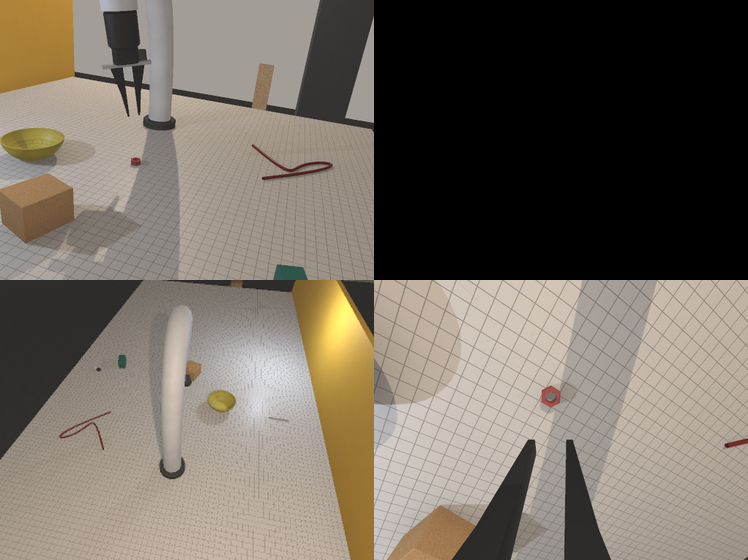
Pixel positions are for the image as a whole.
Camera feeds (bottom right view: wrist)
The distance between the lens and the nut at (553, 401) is 195 mm.
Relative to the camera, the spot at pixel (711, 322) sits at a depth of 192 mm.
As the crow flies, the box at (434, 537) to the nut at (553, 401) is 205 mm.
